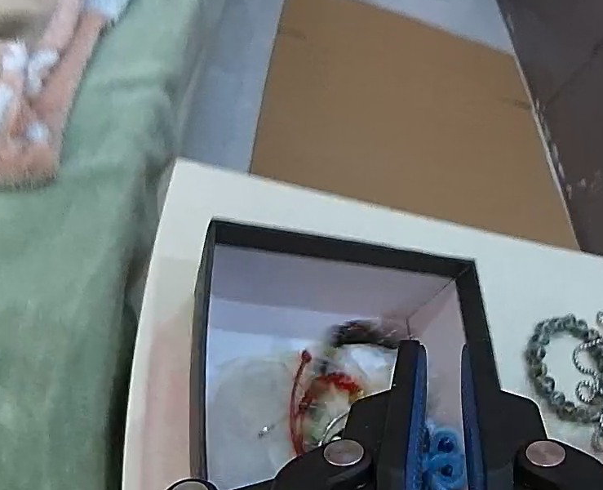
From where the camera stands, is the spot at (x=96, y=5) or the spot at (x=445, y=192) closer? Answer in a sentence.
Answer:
Out of the spot at (x=96, y=5) and the spot at (x=445, y=192), closest to the camera is the spot at (x=96, y=5).
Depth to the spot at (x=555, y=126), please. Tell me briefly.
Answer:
The spot at (x=555, y=126) is at a depth of 1.081 m.
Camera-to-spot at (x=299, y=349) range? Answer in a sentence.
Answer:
Relative to the camera, the spot at (x=299, y=349) sits at a depth of 0.211 m.
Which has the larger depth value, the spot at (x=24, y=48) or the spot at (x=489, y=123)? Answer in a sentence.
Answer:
Checking the spot at (x=24, y=48) against the spot at (x=489, y=123), the farther from the camera turns out to be the spot at (x=489, y=123).
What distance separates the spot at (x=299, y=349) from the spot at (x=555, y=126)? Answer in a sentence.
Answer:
The distance of the spot at (x=299, y=349) from the spot at (x=555, y=126) is about 1.112 m.
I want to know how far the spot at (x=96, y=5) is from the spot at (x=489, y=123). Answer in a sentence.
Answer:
Measured point to point, the spot at (x=96, y=5) and the spot at (x=489, y=123) are 0.986 m apart.
